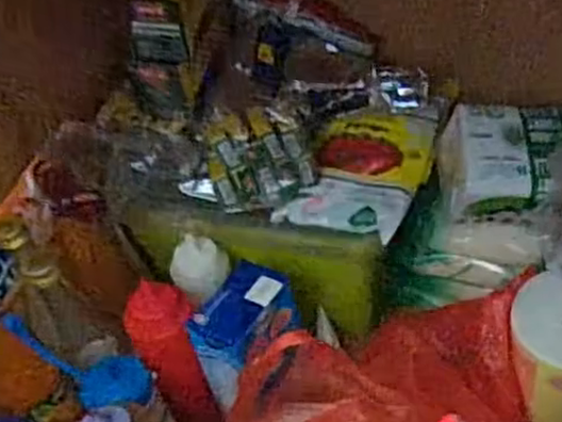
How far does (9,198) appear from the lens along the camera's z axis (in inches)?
28.18

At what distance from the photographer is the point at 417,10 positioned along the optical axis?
78.5 cm

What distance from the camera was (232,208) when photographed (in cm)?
74.9

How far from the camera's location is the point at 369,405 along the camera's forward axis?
531 mm

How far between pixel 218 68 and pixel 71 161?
0.17 meters

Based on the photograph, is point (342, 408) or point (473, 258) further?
point (473, 258)

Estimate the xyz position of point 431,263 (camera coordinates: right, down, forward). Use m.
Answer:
(0.169, 0.059, 0.815)

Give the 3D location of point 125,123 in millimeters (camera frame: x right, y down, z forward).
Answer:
(-150, -84, 777)

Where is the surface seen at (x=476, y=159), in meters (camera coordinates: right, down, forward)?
(0.184, -0.050, 0.687)

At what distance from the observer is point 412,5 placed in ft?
2.58

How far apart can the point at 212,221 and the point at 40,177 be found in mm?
170

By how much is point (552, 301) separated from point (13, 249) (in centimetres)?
48.6

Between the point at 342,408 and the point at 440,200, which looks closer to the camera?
the point at 342,408

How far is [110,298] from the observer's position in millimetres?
769

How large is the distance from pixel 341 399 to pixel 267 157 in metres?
0.27

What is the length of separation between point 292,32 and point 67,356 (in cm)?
39.7

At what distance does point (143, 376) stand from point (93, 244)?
146 mm

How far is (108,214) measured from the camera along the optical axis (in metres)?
0.77

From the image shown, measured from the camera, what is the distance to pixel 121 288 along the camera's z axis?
0.77 m

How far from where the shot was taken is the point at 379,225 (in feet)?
2.32

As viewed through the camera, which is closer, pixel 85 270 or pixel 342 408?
pixel 342 408
